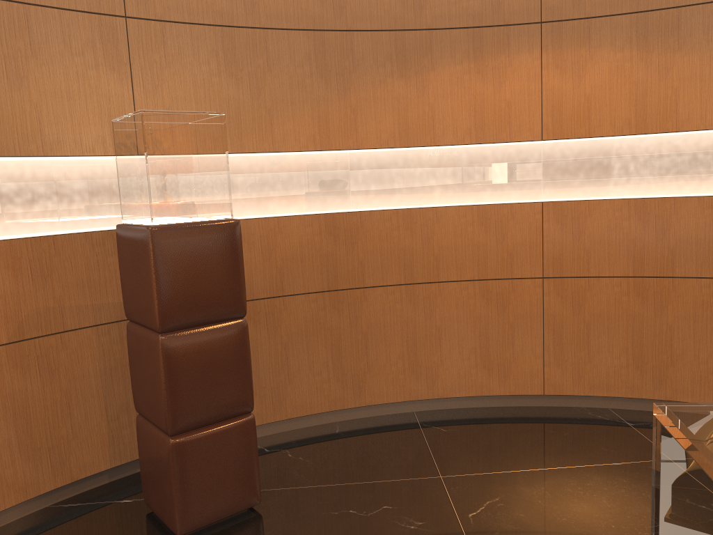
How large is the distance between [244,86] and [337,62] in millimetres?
625

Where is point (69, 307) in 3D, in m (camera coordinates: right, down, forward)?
(-1.53, 0.21, 3.29)

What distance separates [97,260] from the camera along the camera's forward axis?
3379 millimetres

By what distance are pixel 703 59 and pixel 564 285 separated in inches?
63.2

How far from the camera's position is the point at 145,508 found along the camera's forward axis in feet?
10.6

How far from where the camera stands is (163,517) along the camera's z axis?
9.79 feet

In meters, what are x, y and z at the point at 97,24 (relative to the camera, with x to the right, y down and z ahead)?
(-1.38, -1.29, 3.29)

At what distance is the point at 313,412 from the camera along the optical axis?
13.7ft

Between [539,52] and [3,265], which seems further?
[539,52]

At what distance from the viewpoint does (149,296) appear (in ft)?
9.06

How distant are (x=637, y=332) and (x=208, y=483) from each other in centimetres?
289

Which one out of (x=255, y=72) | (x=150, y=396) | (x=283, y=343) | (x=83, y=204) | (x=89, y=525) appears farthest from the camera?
(x=283, y=343)

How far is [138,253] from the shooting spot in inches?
110

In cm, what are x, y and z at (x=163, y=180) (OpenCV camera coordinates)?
(-86, -39, 275)

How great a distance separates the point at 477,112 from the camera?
13.4 ft

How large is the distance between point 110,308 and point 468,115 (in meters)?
2.53

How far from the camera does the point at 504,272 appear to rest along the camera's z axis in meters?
4.23

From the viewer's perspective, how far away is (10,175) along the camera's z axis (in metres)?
3.05

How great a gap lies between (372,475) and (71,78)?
2689 millimetres

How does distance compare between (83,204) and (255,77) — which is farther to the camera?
(255,77)

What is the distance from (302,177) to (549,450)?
2264mm

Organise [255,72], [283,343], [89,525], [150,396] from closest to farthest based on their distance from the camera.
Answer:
1. [150,396]
2. [89,525]
3. [255,72]
4. [283,343]

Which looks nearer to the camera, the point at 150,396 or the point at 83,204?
the point at 150,396
